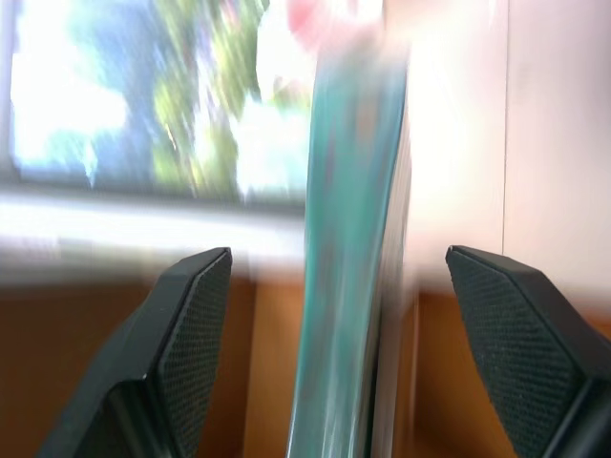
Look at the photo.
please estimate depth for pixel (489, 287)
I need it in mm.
The distance from the camera to pixel (489, 287) is 82 mm.

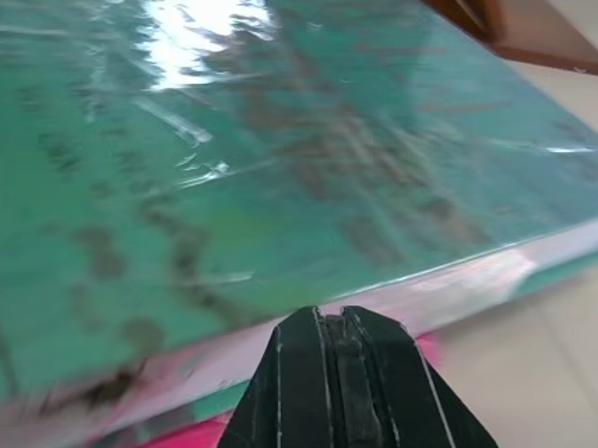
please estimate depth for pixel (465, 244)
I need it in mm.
The distance from the camera to pixel (465, 244) is 151 mm.

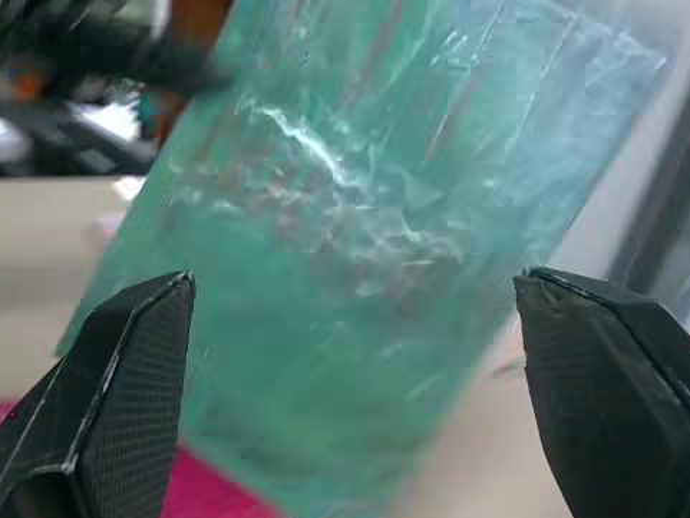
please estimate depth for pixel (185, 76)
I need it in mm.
The distance from the camera to pixel (185, 76) is 241 mm.

